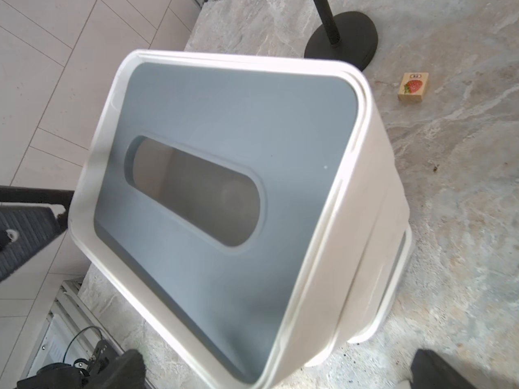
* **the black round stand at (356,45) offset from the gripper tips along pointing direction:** 40.6 cm
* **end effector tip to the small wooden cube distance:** 37.6 cm
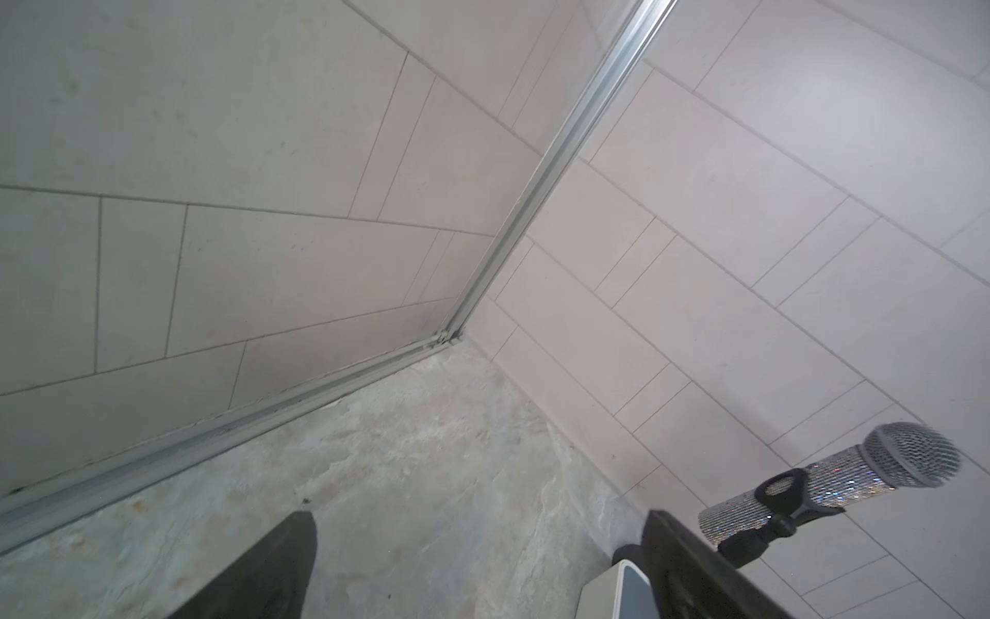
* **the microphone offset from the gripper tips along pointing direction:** 14.8 cm
